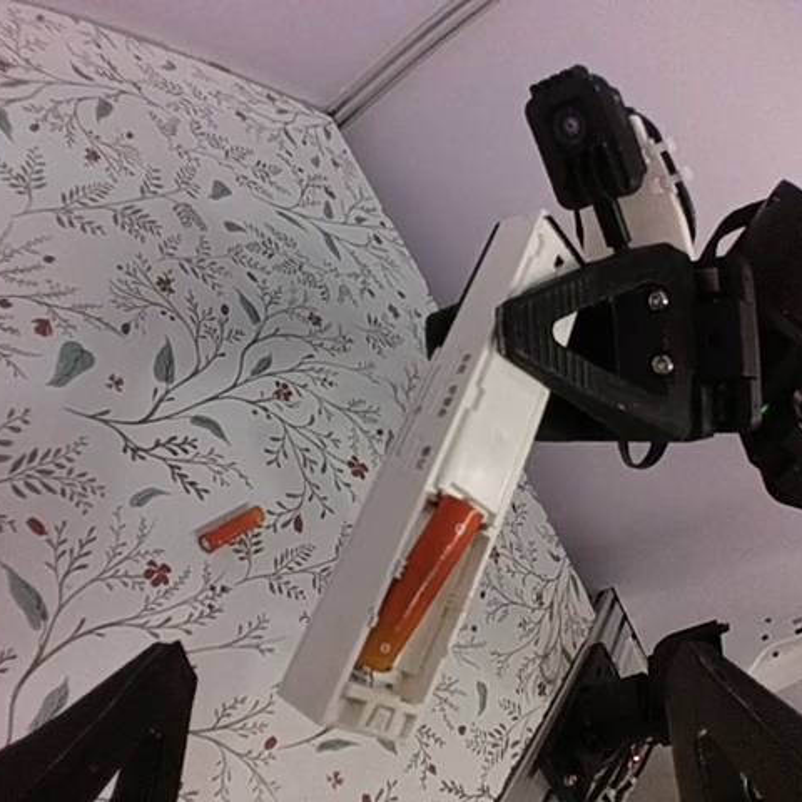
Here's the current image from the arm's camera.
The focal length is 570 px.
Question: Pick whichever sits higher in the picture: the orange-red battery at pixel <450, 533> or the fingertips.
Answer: the orange-red battery at pixel <450, 533>

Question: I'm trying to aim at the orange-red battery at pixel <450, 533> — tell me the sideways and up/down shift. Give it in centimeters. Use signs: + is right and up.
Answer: +0.4, +0.7

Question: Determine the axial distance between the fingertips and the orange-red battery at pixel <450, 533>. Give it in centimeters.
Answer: 3.6

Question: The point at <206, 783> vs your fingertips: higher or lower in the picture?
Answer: lower

